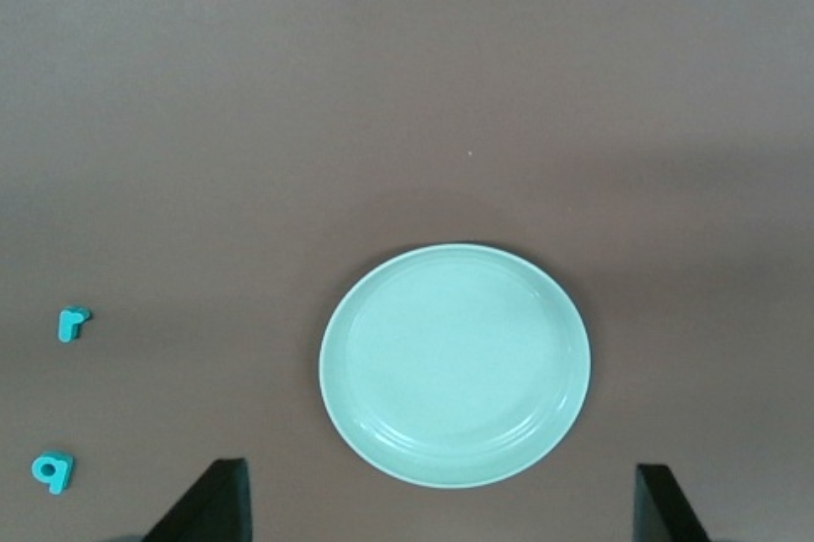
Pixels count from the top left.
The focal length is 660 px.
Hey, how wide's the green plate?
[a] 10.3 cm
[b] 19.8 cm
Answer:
b
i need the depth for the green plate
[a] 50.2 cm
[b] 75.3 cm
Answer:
a
